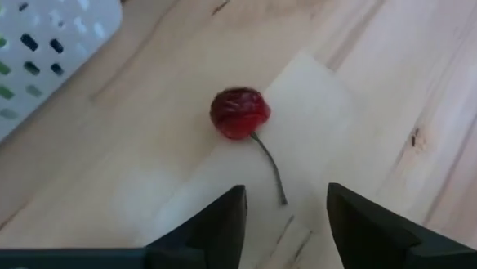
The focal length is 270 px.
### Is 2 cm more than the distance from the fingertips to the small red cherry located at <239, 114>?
nope

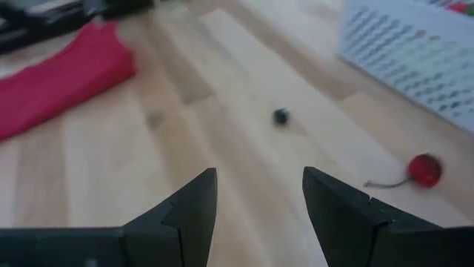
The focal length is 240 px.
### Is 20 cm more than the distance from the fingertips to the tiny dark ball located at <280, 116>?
yep

